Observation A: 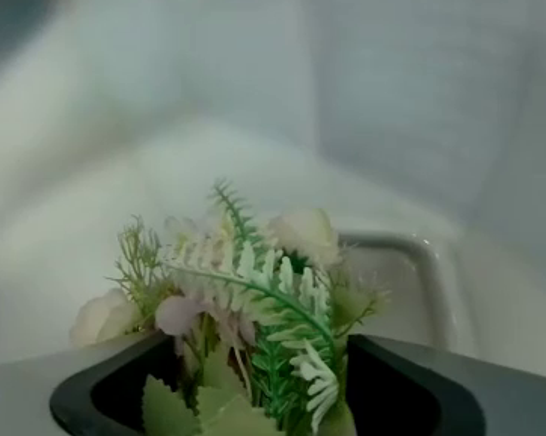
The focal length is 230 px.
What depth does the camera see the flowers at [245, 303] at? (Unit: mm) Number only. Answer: 95
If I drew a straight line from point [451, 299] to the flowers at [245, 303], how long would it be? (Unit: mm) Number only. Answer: 183
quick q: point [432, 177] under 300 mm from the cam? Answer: Yep.
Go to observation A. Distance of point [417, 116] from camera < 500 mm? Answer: Yep.
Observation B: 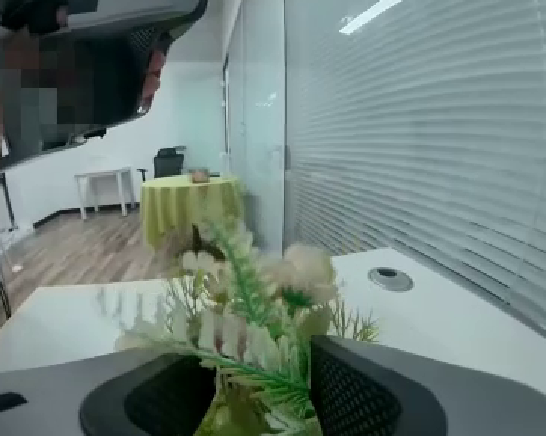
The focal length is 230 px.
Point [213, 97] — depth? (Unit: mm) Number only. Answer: 3261
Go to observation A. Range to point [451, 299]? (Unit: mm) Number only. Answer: 164
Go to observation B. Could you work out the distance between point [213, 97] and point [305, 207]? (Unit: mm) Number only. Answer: 3187
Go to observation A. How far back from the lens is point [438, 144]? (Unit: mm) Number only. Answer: 192
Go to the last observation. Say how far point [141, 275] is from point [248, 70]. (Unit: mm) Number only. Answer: 1827
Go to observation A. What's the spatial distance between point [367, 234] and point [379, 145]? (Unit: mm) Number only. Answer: 110
